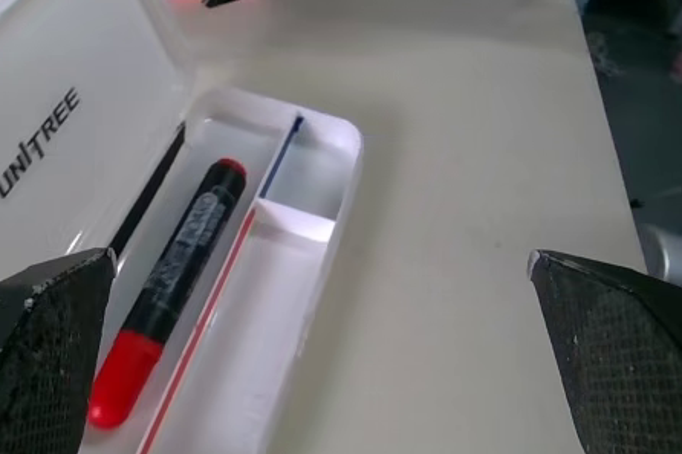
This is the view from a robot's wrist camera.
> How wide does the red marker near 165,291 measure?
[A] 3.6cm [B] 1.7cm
B
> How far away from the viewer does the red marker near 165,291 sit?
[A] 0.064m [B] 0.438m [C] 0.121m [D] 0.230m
D
